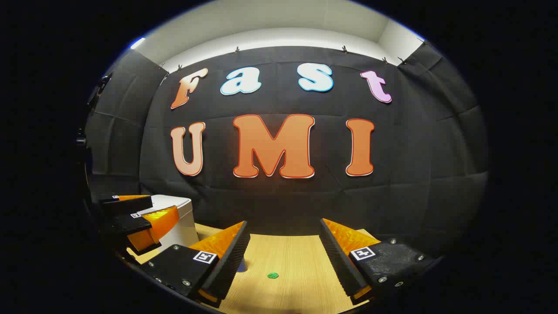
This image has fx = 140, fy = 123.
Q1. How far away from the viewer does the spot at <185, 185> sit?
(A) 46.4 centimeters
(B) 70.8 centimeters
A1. B

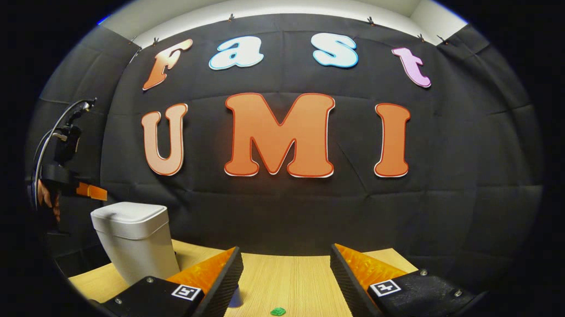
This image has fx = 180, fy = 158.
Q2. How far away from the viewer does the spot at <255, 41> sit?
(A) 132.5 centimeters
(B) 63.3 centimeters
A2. B

